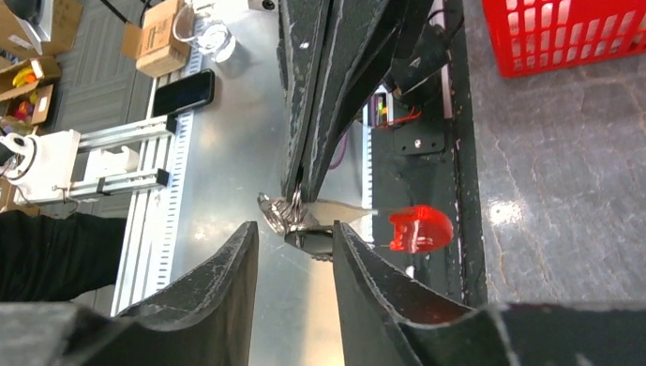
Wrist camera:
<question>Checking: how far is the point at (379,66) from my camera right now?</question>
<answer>0.18 m</answer>
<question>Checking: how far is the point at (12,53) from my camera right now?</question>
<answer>2.54 m</answer>
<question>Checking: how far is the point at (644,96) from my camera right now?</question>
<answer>0.49 m</answer>
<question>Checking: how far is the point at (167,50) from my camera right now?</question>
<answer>0.77 m</answer>
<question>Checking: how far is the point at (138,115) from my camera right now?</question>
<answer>2.01 m</answer>
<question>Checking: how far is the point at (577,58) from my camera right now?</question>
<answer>0.51 m</answer>
